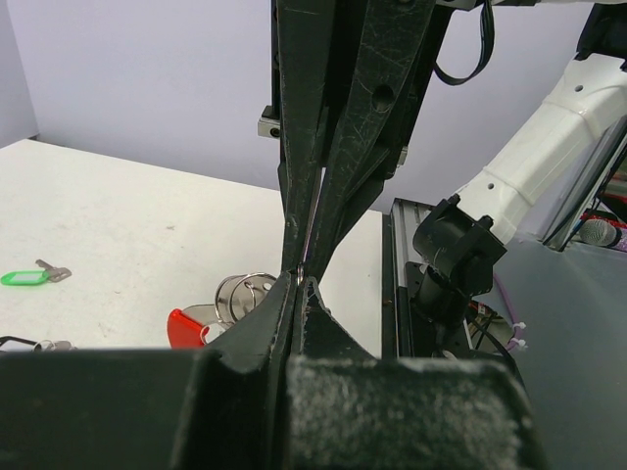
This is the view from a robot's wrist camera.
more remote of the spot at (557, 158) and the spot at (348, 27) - The spot at (557, 158)
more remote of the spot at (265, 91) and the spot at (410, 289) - The spot at (265, 91)
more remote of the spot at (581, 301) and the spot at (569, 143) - The spot at (581, 301)
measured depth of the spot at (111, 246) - 51.3 centimeters
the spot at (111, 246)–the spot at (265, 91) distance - 36.5 centimeters
